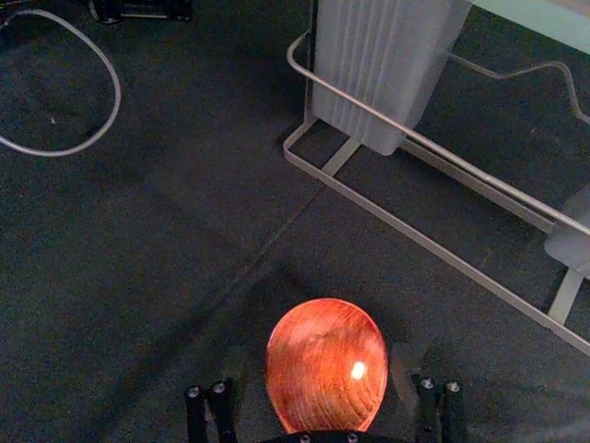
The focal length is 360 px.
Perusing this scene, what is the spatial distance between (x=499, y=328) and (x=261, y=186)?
0.568 ft

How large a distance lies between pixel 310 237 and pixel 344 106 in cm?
8.4

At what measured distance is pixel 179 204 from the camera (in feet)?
0.809

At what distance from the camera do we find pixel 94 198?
248 mm

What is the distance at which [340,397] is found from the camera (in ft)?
0.547

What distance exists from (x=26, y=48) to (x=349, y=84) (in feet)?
0.986

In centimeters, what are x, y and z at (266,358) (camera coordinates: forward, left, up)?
(18.0, 1.4, -6.8)

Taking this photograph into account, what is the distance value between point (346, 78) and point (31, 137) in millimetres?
240

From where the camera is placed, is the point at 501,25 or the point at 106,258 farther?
the point at 501,25

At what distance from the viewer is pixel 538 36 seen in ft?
1.137

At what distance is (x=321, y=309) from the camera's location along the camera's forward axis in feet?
0.600

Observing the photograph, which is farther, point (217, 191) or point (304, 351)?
point (217, 191)

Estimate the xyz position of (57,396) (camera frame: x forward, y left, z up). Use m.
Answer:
(0.192, 0.127, -0.093)

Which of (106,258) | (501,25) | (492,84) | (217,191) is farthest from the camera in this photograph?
(501,25)

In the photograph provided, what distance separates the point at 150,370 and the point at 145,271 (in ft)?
0.192

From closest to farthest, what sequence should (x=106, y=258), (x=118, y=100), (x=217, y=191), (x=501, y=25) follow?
(x=106, y=258)
(x=217, y=191)
(x=118, y=100)
(x=501, y=25)

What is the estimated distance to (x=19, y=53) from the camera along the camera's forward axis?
1.017ft

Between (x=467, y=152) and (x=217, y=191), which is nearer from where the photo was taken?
(x=217, y=191)

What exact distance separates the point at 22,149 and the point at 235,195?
162mm

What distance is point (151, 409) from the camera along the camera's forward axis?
19.0 centimetres

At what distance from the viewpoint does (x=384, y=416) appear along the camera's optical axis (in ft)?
0.631

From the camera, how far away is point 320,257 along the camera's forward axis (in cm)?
23.1

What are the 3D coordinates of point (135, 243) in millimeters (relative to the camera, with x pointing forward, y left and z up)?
(233, 103, -13)
